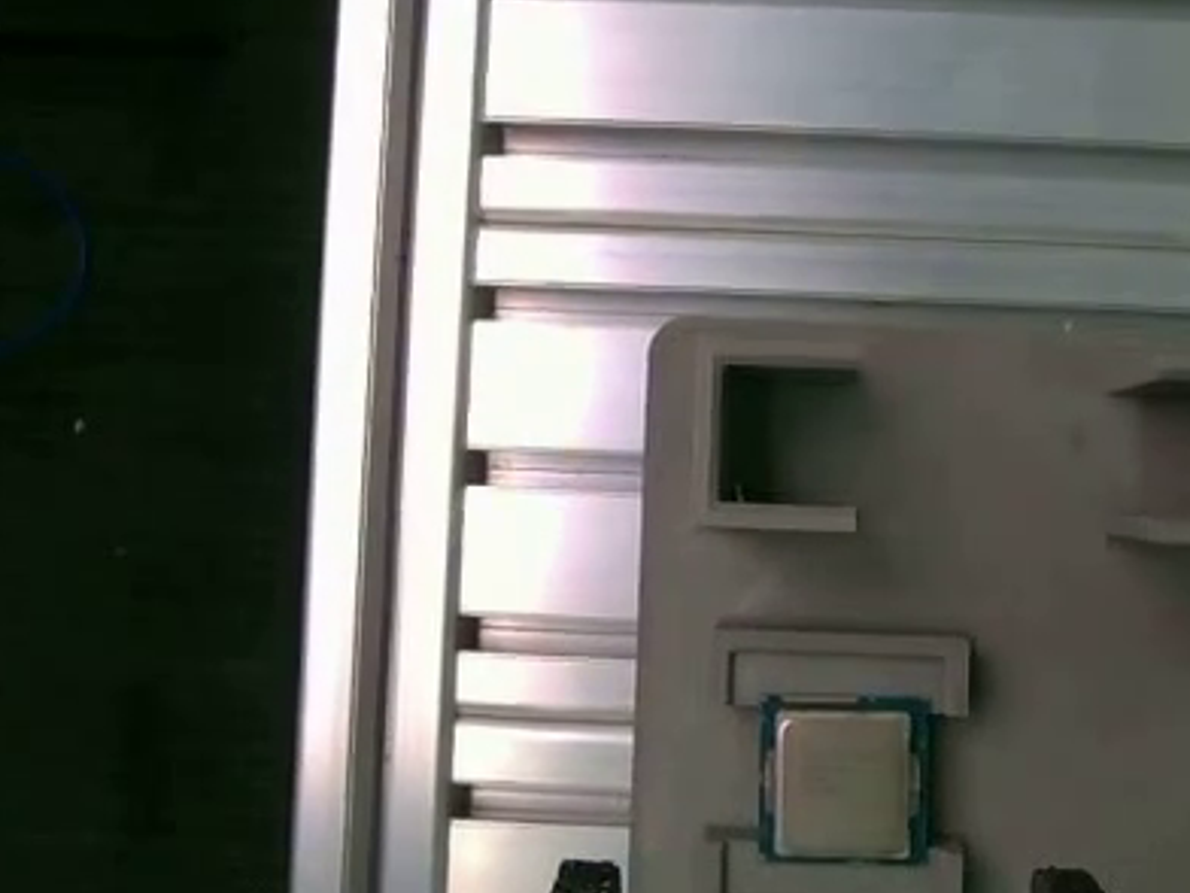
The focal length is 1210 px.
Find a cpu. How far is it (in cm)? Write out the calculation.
Pixel: (845, 776)
Edges: (763, 780), (933, 780)
Apparent size = 933 - 763 = 170 px
Actual size ≈ 3.8 cm
Distance = focal length · actual size / apparent size = 1210 · 3.8 / 170 = 27.0 cm
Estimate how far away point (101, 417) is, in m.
1.145
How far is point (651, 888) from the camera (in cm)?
27.7
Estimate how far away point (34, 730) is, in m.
1.132
